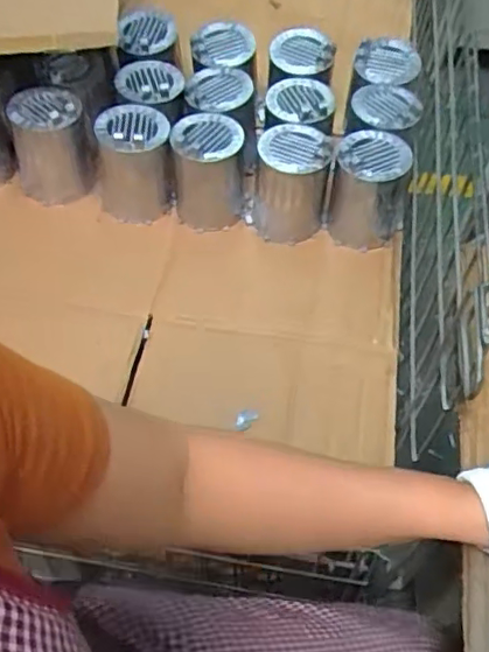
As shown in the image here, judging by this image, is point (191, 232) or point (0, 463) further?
point (191, 232)

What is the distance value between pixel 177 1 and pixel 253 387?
30.28 inches

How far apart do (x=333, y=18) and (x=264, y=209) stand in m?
0.47

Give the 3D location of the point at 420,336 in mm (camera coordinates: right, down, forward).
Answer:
(186, 12, 697)

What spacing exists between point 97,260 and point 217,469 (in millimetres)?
487

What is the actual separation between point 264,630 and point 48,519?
12.02 inches

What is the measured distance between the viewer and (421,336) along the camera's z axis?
2.293 feet

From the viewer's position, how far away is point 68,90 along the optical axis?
839 mm

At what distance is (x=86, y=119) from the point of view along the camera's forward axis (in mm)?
856

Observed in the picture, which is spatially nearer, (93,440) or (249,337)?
(93,440)

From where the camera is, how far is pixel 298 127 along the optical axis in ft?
2.65

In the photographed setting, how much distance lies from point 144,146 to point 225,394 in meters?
0.30

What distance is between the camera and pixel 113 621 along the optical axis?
0.50 meters

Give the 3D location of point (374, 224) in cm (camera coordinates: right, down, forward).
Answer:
(15.9, -12.4, 82.1)

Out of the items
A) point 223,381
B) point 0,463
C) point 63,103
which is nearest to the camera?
point 0,463

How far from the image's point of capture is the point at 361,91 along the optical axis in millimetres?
861

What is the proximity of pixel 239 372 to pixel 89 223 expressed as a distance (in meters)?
0.30

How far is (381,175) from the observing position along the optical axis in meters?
0.76

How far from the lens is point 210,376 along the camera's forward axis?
0.74 m

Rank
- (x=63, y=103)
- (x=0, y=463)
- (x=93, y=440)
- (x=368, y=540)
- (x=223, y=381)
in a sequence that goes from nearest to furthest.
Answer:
1. (x=0, y=463)
2. (x=93, y=440)
3. (x=368, y=540)
4. (x=223, y=381)
5. (x=63, y=103)

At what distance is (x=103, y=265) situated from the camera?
84.0 cm

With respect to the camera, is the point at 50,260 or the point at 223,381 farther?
the point at 50,260

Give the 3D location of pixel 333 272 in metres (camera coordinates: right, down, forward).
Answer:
(0.109, -0.065, 0.816)
